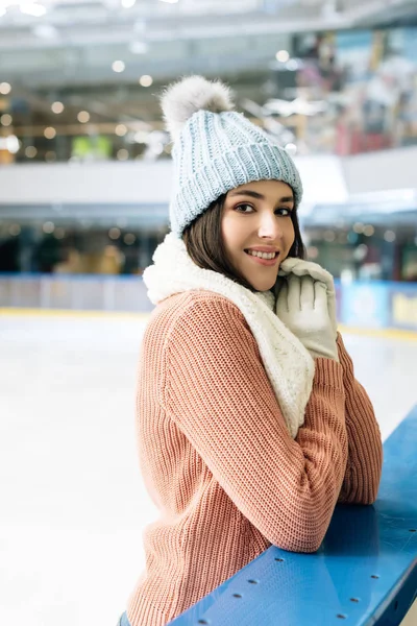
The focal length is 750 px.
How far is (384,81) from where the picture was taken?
15289 millimetres

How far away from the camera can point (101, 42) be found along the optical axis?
60.2 feet

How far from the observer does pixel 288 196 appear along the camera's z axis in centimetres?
140

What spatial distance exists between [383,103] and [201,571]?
49.6ft

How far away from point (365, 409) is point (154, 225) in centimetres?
1677

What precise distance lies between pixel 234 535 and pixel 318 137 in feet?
50.2

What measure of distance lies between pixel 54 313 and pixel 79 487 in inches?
494

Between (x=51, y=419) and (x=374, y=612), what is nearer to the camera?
(x=374, y=612)

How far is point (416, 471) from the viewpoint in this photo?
73.4 inches

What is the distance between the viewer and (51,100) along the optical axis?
64.2 feet

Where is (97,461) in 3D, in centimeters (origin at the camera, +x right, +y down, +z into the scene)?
(-68, 91, 457)

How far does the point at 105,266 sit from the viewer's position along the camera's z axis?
739 inches

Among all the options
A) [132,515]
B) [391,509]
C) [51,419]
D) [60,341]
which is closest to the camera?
[391,509]

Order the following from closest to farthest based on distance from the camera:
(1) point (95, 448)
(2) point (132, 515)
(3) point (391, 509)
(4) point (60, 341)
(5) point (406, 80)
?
(3) point (391, 509) < (2) point (132, 515) < (1) point (95, 448) < (4) point (60, 341) < (5) point (406, 80)

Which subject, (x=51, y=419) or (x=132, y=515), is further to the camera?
(x=51, y=419)

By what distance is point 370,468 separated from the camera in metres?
1.49

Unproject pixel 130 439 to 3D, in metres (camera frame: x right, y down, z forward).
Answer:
(-0.53, 0.87, 5.14)

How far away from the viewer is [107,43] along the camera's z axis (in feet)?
61.1

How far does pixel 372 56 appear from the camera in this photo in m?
15.8

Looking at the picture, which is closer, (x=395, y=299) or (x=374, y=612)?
(x=374, y=612)

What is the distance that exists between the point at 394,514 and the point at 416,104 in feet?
47.0

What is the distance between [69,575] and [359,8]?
50.2 feet

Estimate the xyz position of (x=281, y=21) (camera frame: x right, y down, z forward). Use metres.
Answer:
(1.61, -6.38, 16.39)
